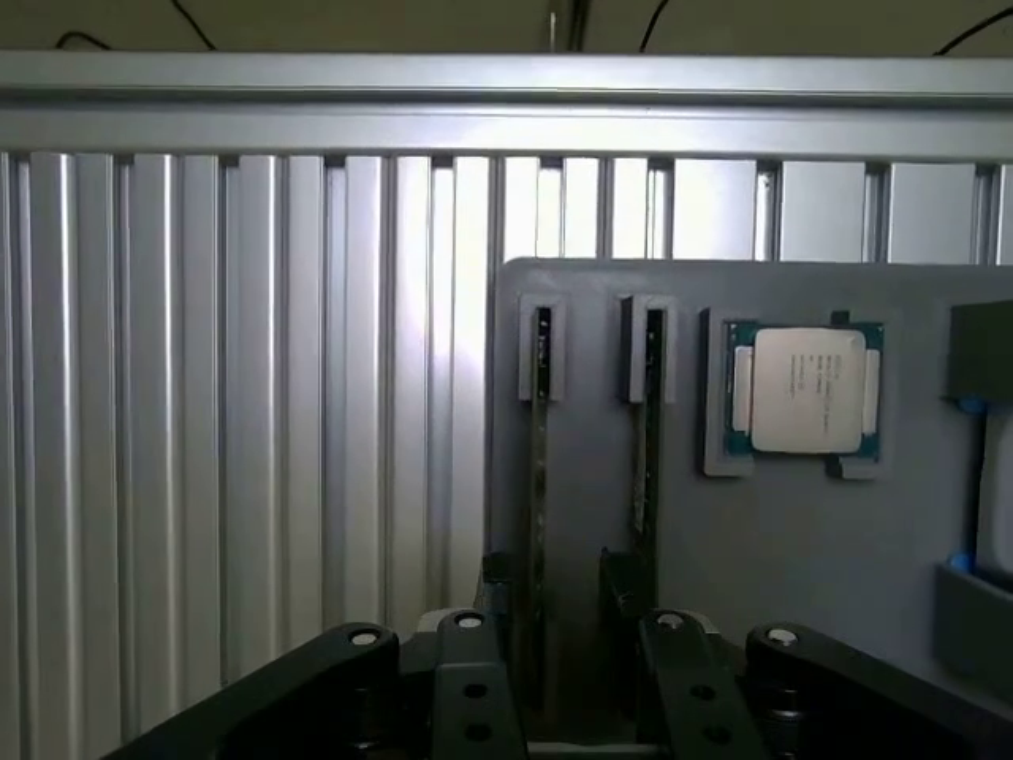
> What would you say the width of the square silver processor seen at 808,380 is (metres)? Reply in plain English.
The breadth of the square silver processor seen at 808,380 is about 0.049 metres.
